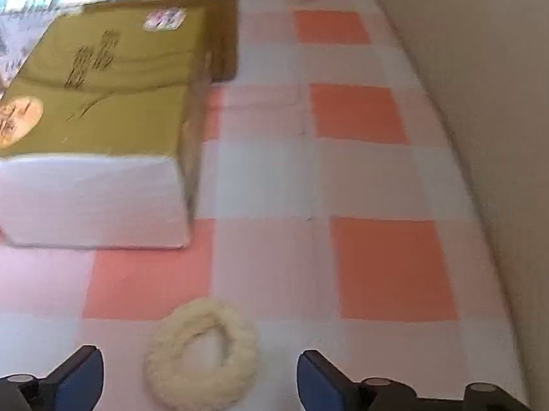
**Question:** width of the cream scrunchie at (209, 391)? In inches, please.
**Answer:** roughly 1.8 inches

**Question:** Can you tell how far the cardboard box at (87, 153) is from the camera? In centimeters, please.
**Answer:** roughly 18.0 centimeters

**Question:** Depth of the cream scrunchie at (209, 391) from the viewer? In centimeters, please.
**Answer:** roughly 17.8 centimeters

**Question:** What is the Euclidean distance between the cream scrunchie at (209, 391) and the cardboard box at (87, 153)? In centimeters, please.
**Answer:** roughly 10.3 centimeters

